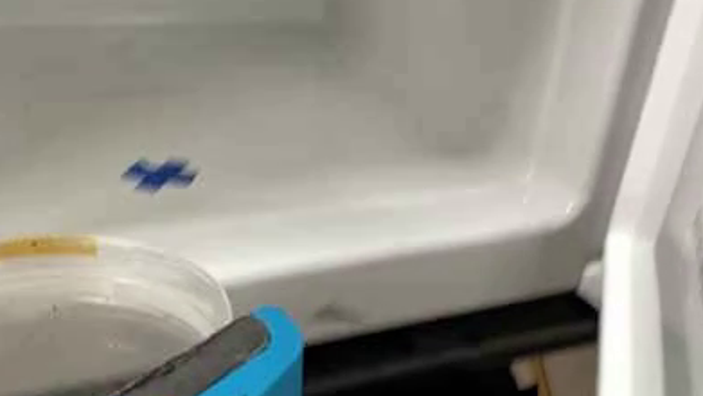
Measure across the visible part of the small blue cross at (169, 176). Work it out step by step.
Actual size ≈ 2.7 cm
Opposite edges: (123, 176), (196, 176)
Size in pixels = 196 − 123 = 73 px
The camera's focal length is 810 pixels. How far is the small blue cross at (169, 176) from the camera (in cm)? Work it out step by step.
Distance = focal length × actual size / size in pixels = 810 × 2.7 / 73 = 30.0 cm
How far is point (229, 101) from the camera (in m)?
0.370
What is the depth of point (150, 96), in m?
0.367
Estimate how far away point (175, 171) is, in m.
0.308
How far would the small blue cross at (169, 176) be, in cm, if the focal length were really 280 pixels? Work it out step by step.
Distance = focal length × actual size / size in pixels = 280 × 2.7 / 73 = 10.4 cm
